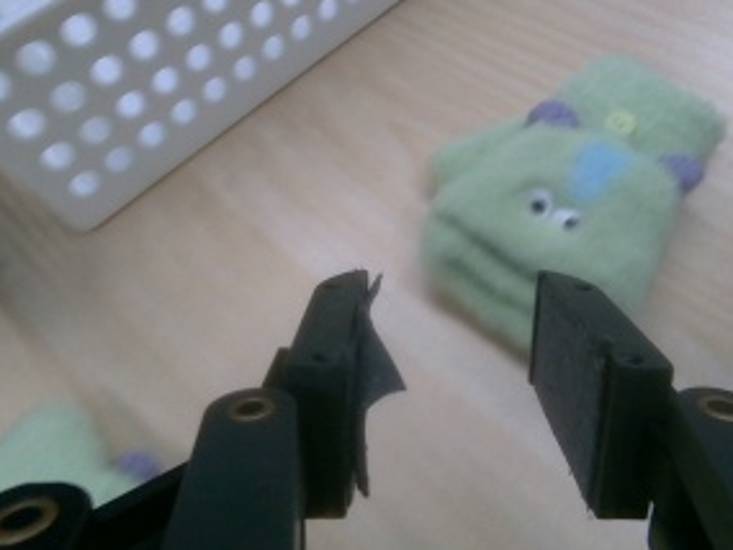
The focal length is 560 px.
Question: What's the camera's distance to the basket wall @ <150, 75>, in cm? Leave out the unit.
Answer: 20.0

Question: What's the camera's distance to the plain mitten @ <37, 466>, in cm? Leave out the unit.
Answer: 16.5

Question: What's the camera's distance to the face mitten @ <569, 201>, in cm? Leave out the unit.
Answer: 17.4

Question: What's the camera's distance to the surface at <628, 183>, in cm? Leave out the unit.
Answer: 17.4

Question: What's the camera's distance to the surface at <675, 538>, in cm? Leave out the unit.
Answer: 6.3

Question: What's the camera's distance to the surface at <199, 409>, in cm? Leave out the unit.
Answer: 18.4

